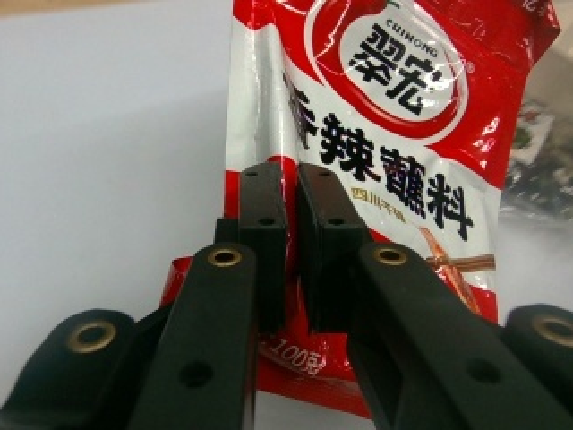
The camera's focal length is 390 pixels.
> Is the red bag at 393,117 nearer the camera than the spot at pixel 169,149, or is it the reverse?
The red bag at 393,117 is in front.
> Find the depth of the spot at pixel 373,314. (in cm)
The camera is 7.3 cm from the spot at pixel 373,314.
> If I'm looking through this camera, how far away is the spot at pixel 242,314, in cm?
It's roughly 6.2 cm from the lens.
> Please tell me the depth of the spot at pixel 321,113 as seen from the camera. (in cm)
Close to 14.8 cm.
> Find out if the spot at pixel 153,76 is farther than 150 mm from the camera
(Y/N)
Y.
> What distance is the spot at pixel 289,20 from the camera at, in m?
Somewhere near 0.150 m.
